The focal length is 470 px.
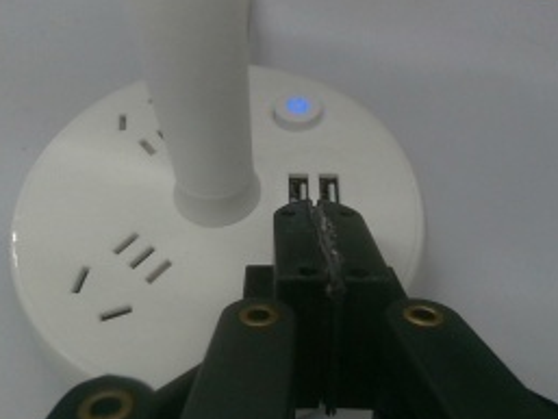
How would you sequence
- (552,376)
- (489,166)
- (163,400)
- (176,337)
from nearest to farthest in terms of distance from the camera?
(163,400), (176,337), (552,376), (489,166)

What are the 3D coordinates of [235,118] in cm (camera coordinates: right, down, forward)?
(-0.9, -2.0, 10.2)

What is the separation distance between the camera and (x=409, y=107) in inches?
7.77

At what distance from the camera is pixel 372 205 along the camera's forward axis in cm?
13.1

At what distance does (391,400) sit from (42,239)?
0.097m

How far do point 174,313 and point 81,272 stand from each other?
0.027m

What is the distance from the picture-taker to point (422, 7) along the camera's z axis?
0.785 feet

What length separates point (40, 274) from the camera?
117 mm

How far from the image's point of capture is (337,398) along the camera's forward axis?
8.0cm

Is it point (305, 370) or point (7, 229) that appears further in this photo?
point (7, 229)

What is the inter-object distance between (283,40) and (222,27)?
14.8 centimetres

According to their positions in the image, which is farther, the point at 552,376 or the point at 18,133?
the point at 18,133

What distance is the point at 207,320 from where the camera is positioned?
0.111 m

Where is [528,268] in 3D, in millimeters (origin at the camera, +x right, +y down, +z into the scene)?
(81, 19, 155)

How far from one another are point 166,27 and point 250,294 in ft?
0.159

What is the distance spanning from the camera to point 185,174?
115 mm

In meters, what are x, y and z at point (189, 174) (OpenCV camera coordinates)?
(-0.022, -0.008, 0.114)

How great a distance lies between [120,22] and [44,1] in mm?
47

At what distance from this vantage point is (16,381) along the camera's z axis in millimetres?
129

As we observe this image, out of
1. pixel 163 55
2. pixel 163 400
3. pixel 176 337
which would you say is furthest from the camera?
pixel 176 337

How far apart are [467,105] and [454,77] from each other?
0.018 metres

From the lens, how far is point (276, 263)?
0.082 m

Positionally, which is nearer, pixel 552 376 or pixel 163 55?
pixel 163 55
